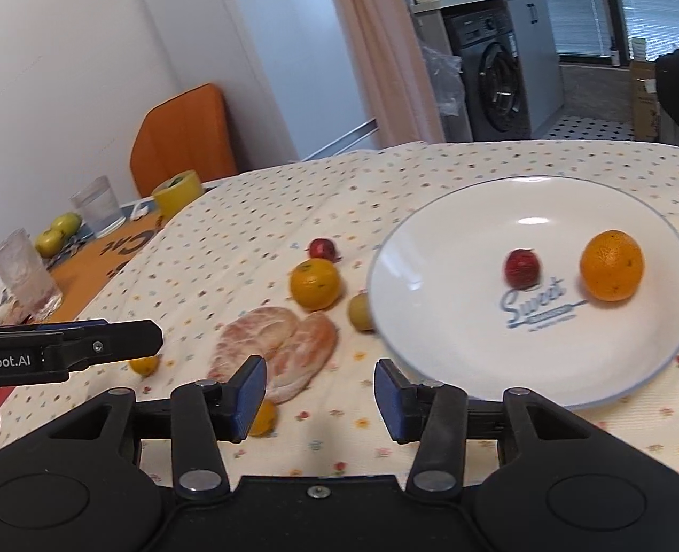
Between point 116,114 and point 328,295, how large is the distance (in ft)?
4.23

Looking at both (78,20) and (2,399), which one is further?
(78,20)

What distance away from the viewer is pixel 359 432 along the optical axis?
0.674 ft

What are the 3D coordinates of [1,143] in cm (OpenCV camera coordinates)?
(-108.6, -42.8, 88.5)

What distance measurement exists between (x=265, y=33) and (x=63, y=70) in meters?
0.74

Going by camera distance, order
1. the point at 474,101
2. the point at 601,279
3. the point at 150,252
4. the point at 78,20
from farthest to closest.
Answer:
the point at 474,101, the point at 78,20, the point at 150,252, the point at 601,279

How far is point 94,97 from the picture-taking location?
3.529 ft

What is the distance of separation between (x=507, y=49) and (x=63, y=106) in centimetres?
193.0

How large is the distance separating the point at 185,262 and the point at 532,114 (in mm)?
2131

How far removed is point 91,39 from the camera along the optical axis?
993 millimetres

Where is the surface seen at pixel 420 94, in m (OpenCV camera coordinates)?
(0.272, -0.596, 1.205)

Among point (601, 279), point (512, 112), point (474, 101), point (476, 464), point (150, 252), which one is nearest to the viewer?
point (476, 464)

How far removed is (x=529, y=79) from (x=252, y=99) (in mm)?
1620

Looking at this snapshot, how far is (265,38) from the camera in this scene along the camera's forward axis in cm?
89.2

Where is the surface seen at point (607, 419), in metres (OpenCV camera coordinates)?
(0.136, 0.072, 0.158)

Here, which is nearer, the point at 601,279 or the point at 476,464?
the point at 476,464

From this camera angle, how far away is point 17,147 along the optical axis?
3.057 ft

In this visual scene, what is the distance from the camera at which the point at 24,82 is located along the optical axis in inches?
34.64

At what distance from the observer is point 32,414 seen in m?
0.29

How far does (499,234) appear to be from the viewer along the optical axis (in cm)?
28.2

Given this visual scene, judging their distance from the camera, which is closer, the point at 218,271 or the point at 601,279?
the point at 601,279

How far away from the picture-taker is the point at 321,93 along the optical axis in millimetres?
1058

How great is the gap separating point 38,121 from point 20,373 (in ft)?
4.34
